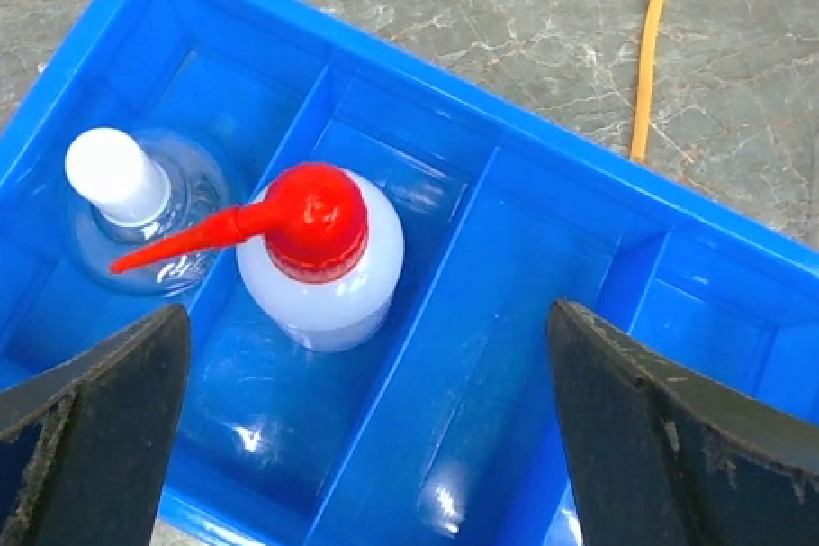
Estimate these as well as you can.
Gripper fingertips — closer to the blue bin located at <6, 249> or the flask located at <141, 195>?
Nearer: the flask
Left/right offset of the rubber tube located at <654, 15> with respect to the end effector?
Maybe 15.7cm to the right.
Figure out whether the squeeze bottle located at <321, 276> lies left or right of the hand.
Hmm, left.
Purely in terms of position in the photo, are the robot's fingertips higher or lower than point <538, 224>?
The robot's fingertips are lower in the photo.
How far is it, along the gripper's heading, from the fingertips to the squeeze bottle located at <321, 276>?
Roughly 4.9cm.
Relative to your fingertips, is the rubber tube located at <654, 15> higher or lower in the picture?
The rubber tube located at <654, 15> is higher in the picture.
